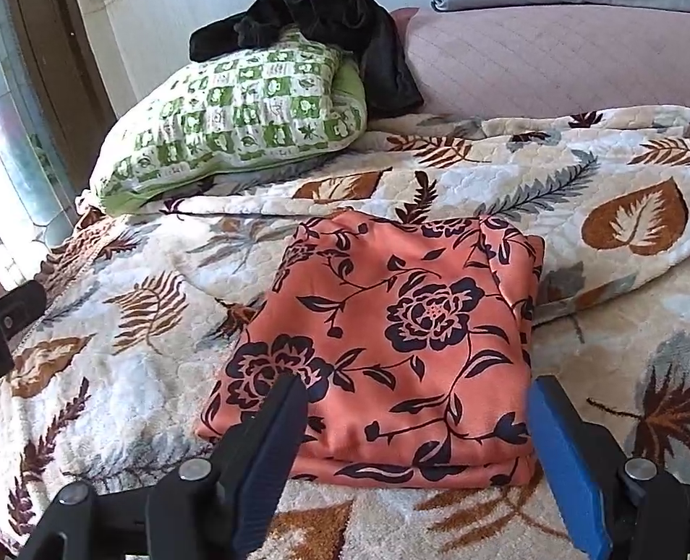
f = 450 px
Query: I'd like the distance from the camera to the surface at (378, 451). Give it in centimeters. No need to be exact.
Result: 26
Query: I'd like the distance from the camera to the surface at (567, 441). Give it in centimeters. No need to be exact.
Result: 8
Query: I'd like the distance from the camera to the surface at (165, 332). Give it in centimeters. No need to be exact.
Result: 46
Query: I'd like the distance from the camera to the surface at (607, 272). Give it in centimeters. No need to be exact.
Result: 37
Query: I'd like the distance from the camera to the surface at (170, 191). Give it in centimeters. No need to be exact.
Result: 73
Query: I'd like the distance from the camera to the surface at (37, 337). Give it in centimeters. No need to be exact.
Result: 53
